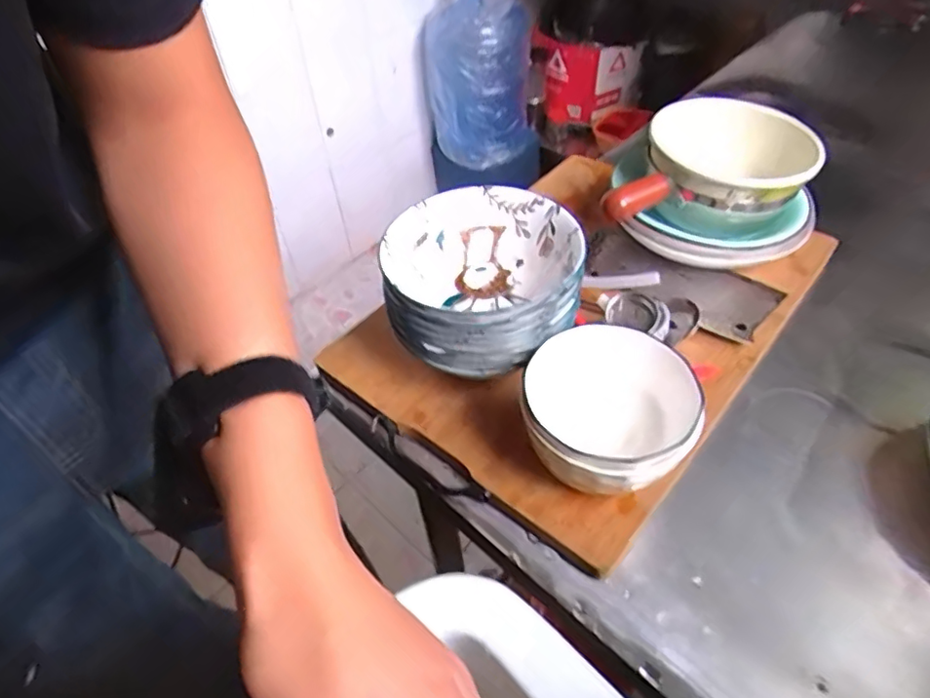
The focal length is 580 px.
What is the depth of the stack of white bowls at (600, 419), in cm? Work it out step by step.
Endpoints: (520, 408), (705, 408)
Actual size ≈ 13.3 cm
Apparent size = 705 - 520 = 185 px
Distance from the camera = focal length · actual size / apparent size = 580 · 13.3 / 185 = 41.7 cm
